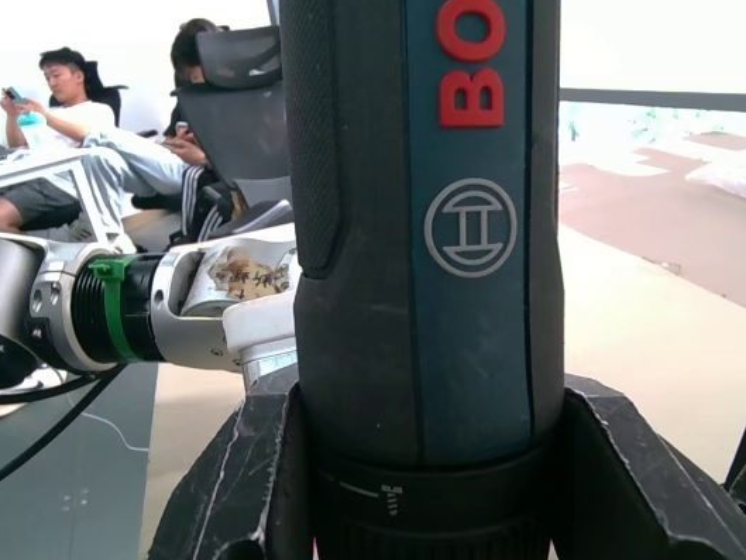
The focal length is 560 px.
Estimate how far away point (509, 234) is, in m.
0.064
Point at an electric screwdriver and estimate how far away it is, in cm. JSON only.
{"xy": [423, 103], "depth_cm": 6.0}
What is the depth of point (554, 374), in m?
0.072
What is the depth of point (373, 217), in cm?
6.3
